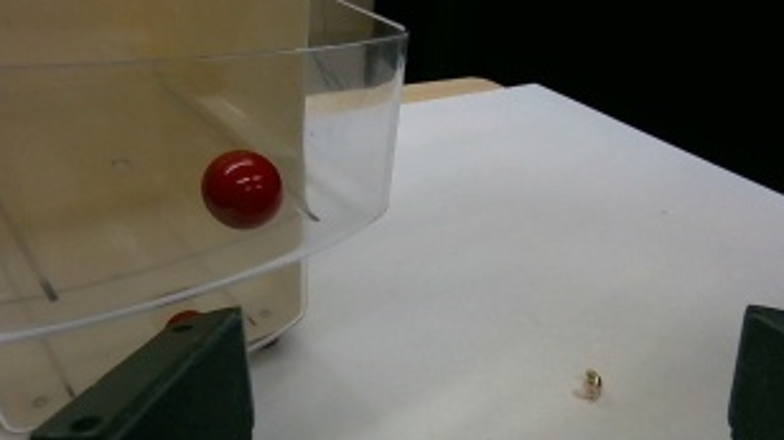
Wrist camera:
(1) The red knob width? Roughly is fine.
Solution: 16 millimeters wide.
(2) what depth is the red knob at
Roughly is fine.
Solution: 117 millimeters or so.
